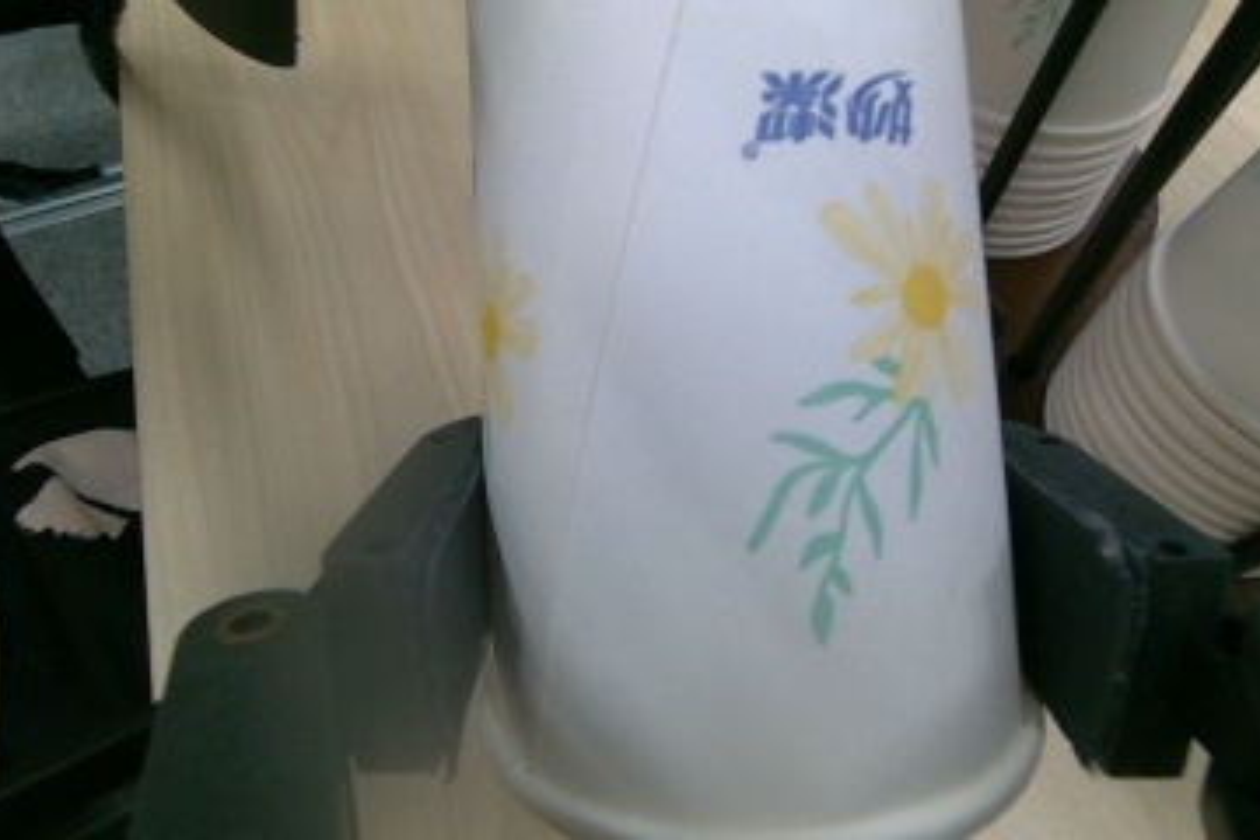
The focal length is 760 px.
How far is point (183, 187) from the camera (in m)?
0.256
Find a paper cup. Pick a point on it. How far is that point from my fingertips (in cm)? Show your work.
Where the fingertips would meet: at (727, 463), depth ~ 11.2 cm
Paper cup: at (757, 687), depth ~ 5.5 cm
Ahead = object depth - fingertip depth = 5.5 - 11.2 = -5.7 cm
Right of the fingertips ~ -0.2 cm
Down from the fingertips ~ 1.3 cm
Distance = sqrt(ahead**2 + right**2 + down**2) = sqrt((-5.7)**2 + (-0.2)**2 + 1.3**2) = 5.8 cm
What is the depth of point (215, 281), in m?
0.235
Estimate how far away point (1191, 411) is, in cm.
14.6
